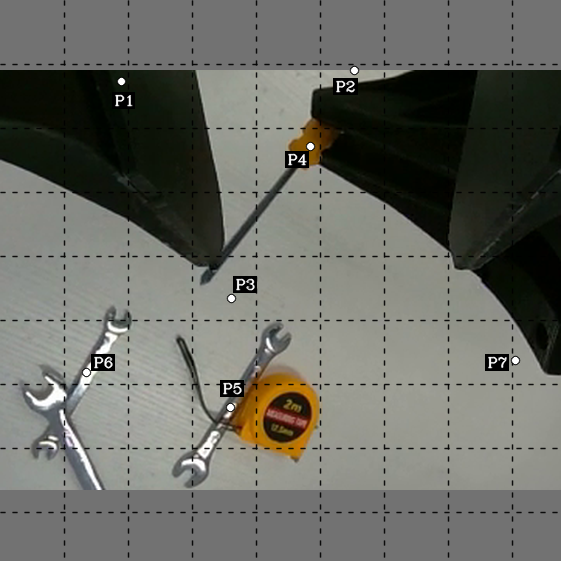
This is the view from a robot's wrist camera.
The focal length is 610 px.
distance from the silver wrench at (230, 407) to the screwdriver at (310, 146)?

10.8 inches

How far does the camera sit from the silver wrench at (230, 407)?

17.4 inches

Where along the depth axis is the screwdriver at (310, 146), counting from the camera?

8.3 inches

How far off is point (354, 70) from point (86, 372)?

10.7 inches

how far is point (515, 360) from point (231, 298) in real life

11.5 inches

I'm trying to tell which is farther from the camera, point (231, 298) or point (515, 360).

point (515, 360)

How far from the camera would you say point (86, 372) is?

15.7 inches

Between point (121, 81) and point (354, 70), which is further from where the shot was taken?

point (354, 70)

